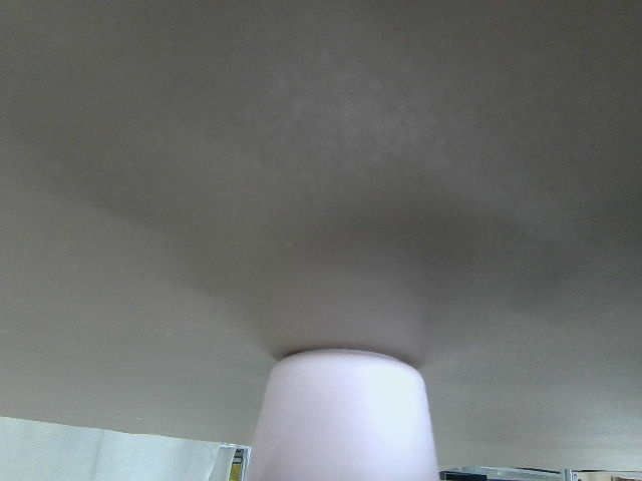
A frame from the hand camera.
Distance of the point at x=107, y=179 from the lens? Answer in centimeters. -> It's about 7.5 centimeters away.
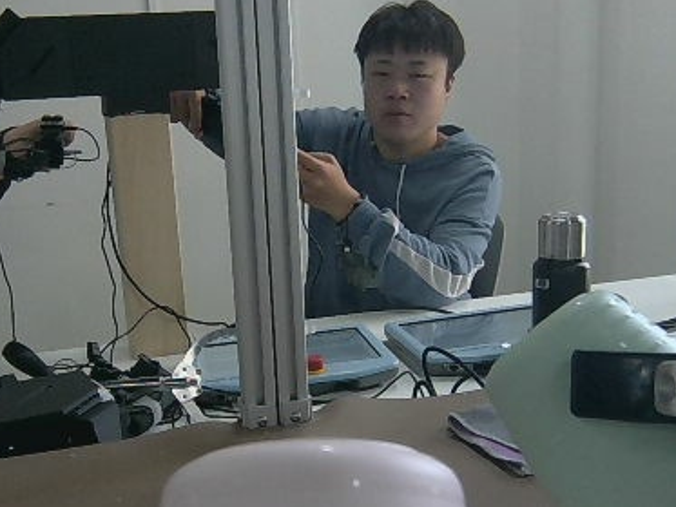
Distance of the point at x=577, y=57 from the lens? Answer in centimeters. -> It's about 275.9 centimeters away.
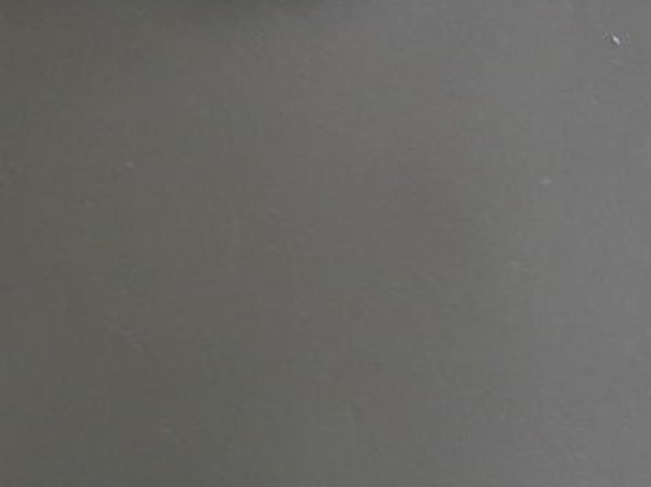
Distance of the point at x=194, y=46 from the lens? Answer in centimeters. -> It's about 27.4 centimeters away.
